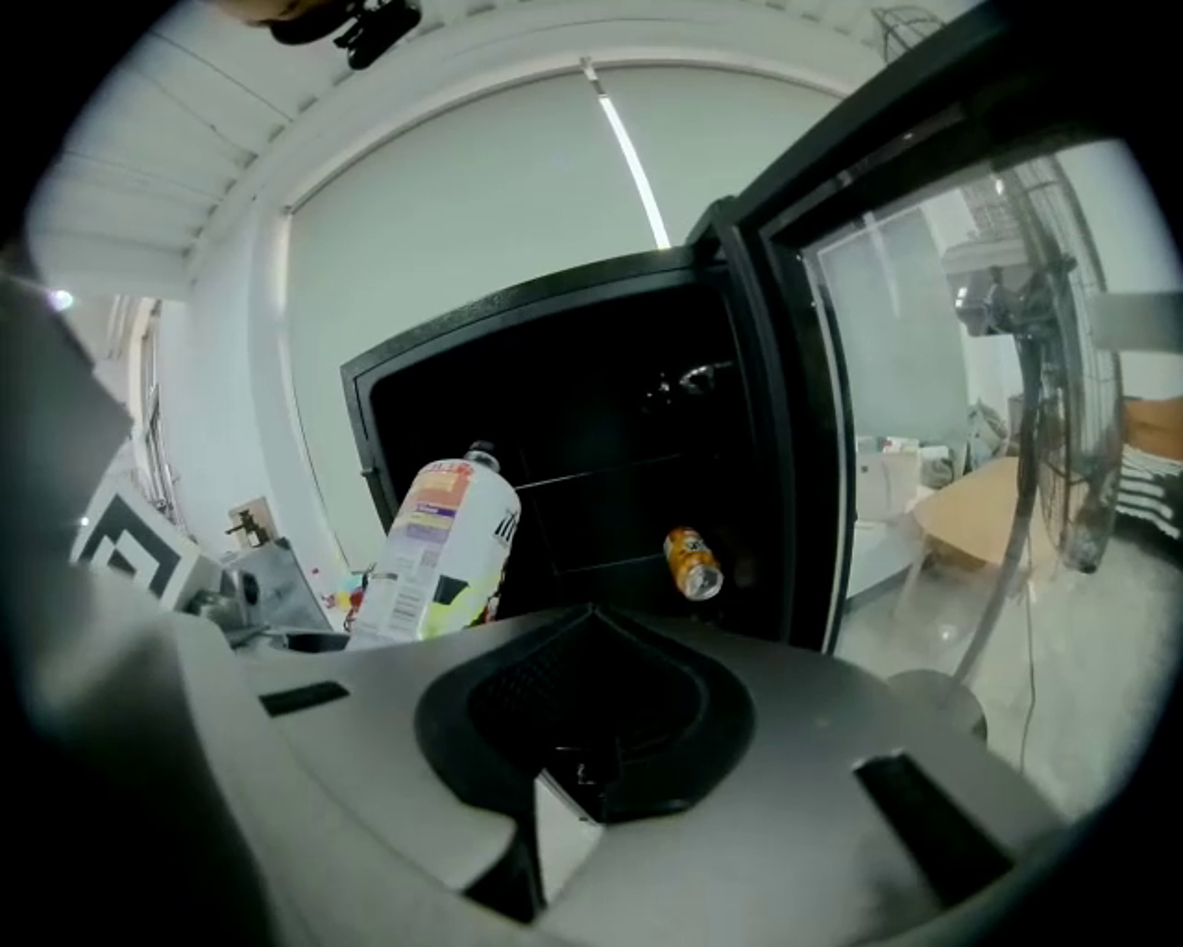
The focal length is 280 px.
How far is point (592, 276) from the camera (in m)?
0.188
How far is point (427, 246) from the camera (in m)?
0.831
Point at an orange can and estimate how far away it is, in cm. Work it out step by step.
Position in the image: (692, 563)
Edge pixels: (671, 573), (713, 553)
Size in pixels = sqrt((713 - 671)^2 + (573 - 553)^2) = 47 px
Actual size: about 6.1 cm
Distance = focal length * actual size / size in pixels = 280 * 6.1 / 47 = 36.3 cm
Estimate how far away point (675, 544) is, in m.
0.391
